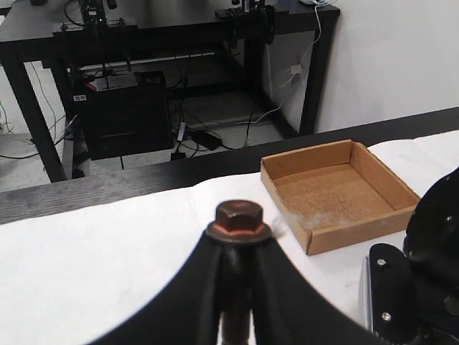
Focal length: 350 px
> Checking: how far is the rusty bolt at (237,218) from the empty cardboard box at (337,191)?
around 43.5 centimetres
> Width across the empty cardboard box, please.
around 17.1 centimetres
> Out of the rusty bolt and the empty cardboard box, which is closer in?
the rusty bolt
